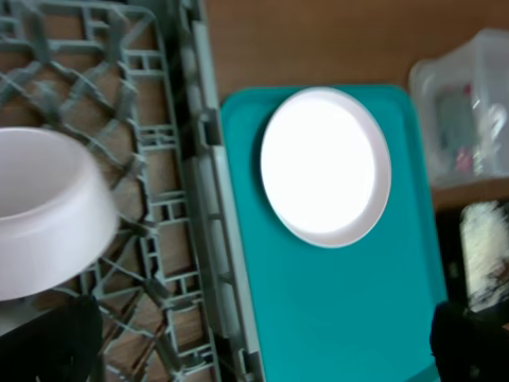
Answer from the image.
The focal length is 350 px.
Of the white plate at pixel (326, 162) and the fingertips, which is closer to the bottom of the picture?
The fingertips are closer to the bottom edge than the white plate at pixel (326, 162).
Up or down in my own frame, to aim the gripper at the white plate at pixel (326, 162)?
Move the gripper down.
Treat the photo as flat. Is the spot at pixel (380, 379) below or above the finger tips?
In the photo, the spot at pixel (380, 379) is below the finger tips.
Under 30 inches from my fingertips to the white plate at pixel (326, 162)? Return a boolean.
True
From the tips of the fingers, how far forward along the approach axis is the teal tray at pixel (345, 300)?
25.2 centimeters in the pointing direction.
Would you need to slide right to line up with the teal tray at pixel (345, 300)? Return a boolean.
True
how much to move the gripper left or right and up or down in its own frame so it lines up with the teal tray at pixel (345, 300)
Shift 9.6 centimeters right and 23.6 centimeters down.
